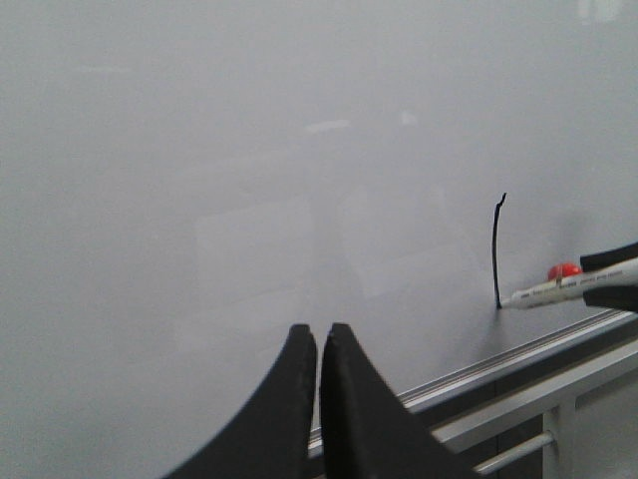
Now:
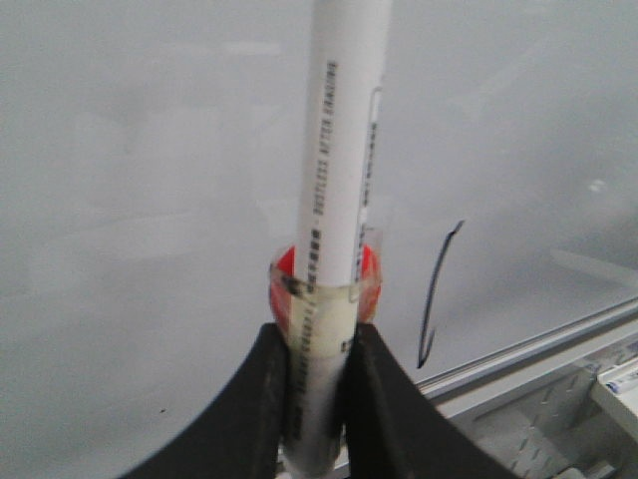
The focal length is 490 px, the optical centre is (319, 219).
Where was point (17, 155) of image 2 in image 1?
[201, 161]
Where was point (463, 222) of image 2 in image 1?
[505, 194]
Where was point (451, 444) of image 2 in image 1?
on the gripper
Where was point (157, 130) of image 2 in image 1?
[273, 138]
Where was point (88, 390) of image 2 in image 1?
[248, 334]
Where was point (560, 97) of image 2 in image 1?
[557, 82]
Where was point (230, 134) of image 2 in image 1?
[317, 136]
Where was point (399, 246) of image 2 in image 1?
[456, 215]
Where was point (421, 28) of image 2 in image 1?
[430, 50]
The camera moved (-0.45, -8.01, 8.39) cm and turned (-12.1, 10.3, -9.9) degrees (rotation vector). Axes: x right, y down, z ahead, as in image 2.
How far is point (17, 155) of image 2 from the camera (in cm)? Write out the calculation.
In image 1: (201, 161)
Lens distortion: small
Without the rotation = (201, 161) rotated by (12.1, -10.3, 9.9) degrees = (116, 14)
Shift in y = 14 - 155 = -141 px
Pixels from centre = 14 - 219 = -205 px
Depth = (focal length * move down - pixels from centre * move ahead) / shift = (490 * (-8.01) - (-205) * 8.39) / (-141) = (-3924.9 - (-1719.95)) / (-141) = -2204.95 / (-141) = 15.6 cm
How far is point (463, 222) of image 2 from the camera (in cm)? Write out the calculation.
In image 1: (505, 194)
Lens distortion: small
Without the rotation = (505, 194) rotated by (12.1, -10.3, 9.9) degrees = (424, 116)
Shift in y = 116 - 222 = -106 px
Pixels from centre = 116 - 219 = -103 px
Depth = (focal length * move down - pixels from centre * move ahead) / shift = (490 * (-8.01) - (-103) * 8.39) / (-106) = (-3924.9 - (-864.17)) / (-106) = -3060.73 / (-106) = 28.9 cm
